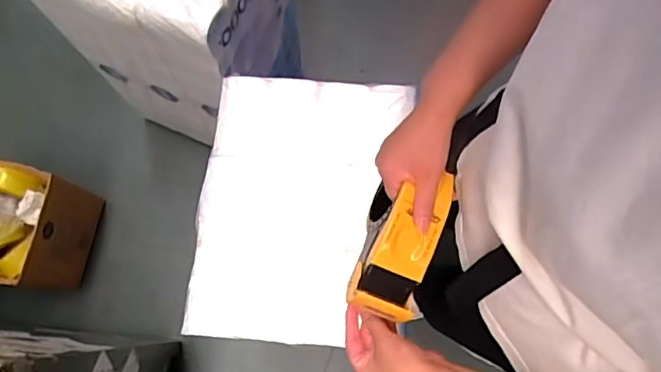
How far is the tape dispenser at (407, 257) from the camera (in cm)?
56.3
